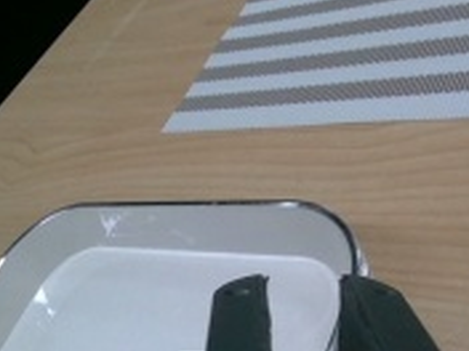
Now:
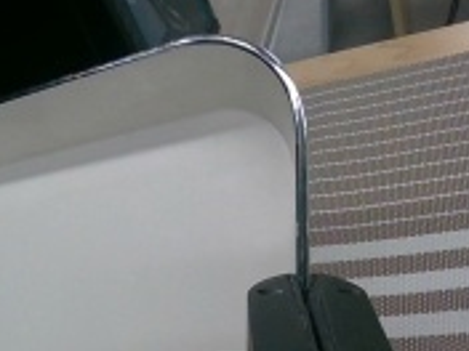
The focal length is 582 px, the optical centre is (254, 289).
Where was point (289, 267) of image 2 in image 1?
moved
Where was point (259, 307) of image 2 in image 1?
on the gripper
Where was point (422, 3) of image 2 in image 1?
out of view
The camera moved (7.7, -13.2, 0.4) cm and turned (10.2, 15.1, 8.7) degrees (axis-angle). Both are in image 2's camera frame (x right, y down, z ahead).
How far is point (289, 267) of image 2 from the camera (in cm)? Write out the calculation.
In image 1: it moved, so can't triangulate
Estimated depth ~ 13.5 cm
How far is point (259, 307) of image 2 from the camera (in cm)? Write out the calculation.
In image 1: it moves with the camera, so can't triangulate
Estimated depth ~ 9.0 cm
